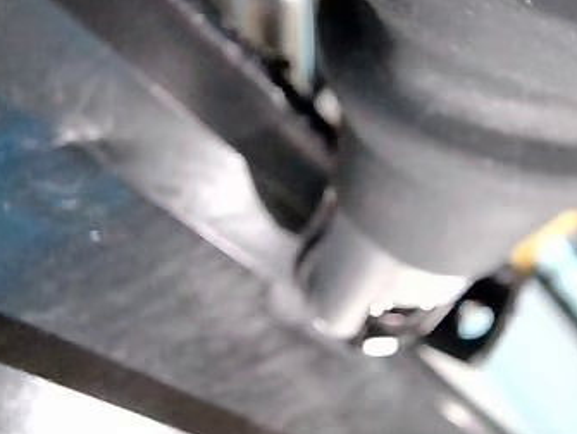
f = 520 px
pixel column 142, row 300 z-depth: 11 cm
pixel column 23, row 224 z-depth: 10 cm
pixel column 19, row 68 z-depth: 9 cm
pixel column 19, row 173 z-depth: 9 cm
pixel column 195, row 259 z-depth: 11 cm
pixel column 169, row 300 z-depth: 11 cm
